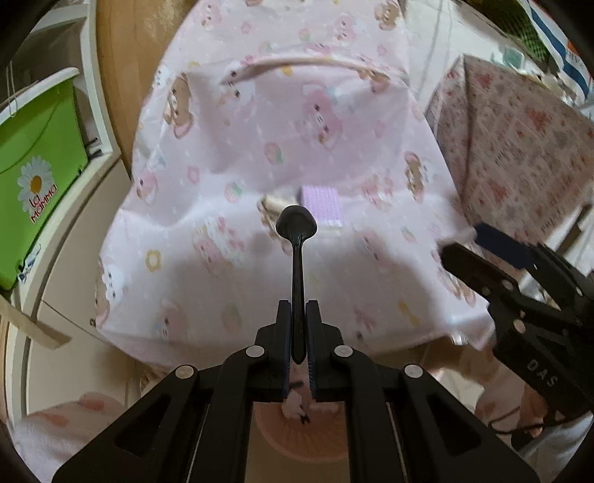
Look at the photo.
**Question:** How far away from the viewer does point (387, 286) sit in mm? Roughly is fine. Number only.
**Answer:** 256

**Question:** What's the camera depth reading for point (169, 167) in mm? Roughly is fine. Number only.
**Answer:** 241

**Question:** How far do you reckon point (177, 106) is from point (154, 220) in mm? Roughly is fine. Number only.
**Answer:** 155

